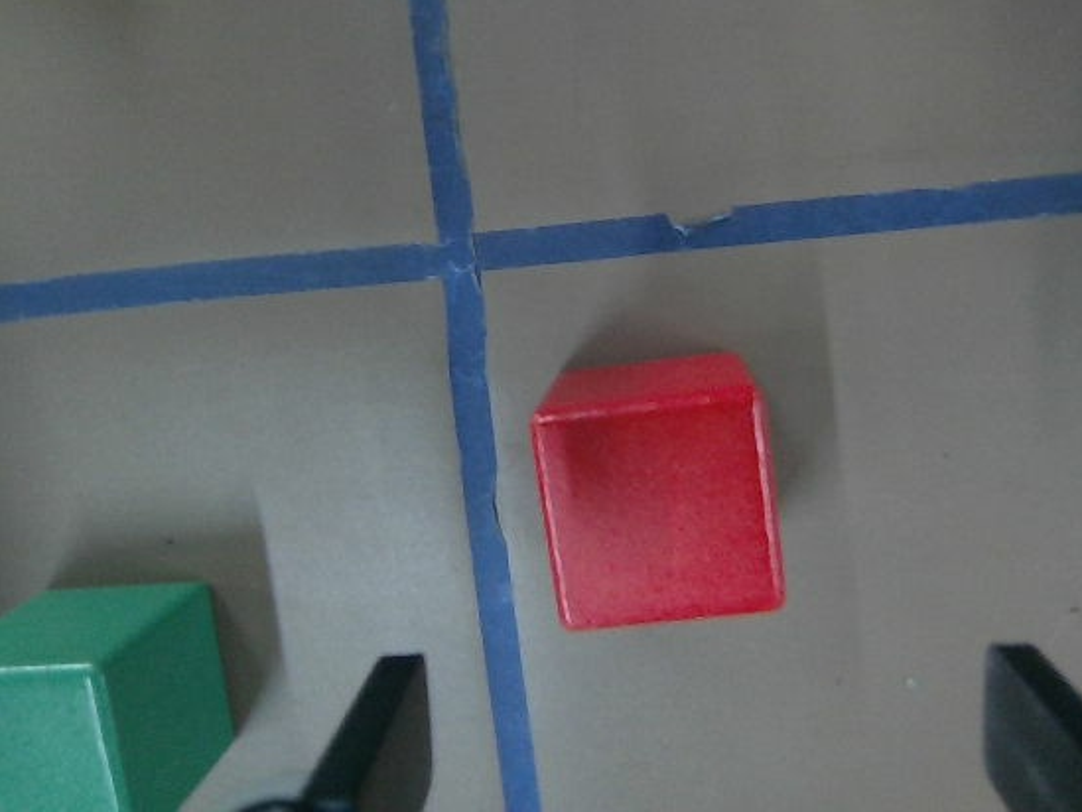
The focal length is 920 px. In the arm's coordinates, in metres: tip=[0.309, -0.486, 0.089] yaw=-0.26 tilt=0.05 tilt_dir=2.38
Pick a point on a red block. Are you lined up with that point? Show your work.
Red block: pixel (653, 448)
Spot straight below the gripper: (695, 596)
Error right in the picture ≈ -0.009 m
Error up in the picture ≈ 0.033 m
Picture right, in the arm's axes = (cos(yaw), sin(yaw)) = (cos(-0.26), sin(-0.26)) = (0.966, -0.257)
Picture up, in the arm's axes = (-sin(yaw), cos(yaw)) = (0.257, 0.966)
Move = error right × picture right + error up × picture up = -0.009 × (0.966, -0.257) + 0.033 × (0.257, 0.966) = (0.000, 0.034) m
Target = tip + move = (0.309, -0.486) + (0.000, 0.034) = (0.309, -0.452) m
Distance to move = √(0.000² + 0.034²) = 0.034 m
Lined up (within 0.02 m)? 0.034 ≥ 0.02, so no
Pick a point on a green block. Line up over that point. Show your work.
Green block: pixel (113, 712)
Spot straight below the gripper: (695, 596)
Error right in the picture ≈ -0.131 m
Error up in the picture ≈ -0.028 m
Picture right, in the arm's axes = (cos(yaw), sin(yaw)) = (cos(-0.26), sin(-0.26)) = (0.966, -0.257)
Picture up, in the arm's axes = (-sin(yaw), cos(yaw)) = (0.257, 0.966)
Move = error right × picture right + error up × picture up = -0.131 × (0.966, -0.257) + (-0.028) × (0.257, 0.966) = (-0.134, 0.007) m
Target = tip + move = (0.309, -0.486) + (-0.134, 0.007) = (0.175, -0.479) m
Distance to move = √((-0.134)² + 0.007²) = 0.134 m
Lined up to begin with (within 0.02 m)? 0.134 ≥ 0.02, so no
